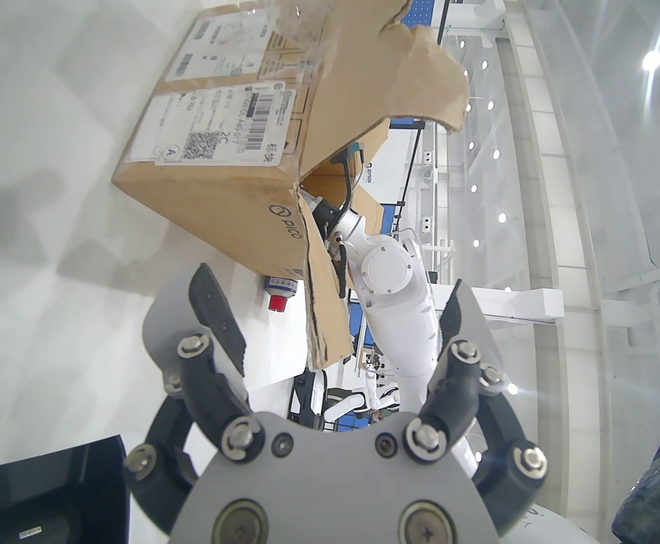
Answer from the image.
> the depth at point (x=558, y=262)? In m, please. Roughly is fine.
approximately 4.52 meters
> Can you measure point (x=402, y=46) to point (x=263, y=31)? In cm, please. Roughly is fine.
approximately 19 centimeters
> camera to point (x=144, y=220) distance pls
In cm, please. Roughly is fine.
approximately 23 centimeters
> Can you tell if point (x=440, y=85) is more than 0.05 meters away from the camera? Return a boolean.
true
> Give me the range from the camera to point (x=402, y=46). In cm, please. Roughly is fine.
approximately 12 centimeters
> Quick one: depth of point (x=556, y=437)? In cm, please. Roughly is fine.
approximately 415 centimeters
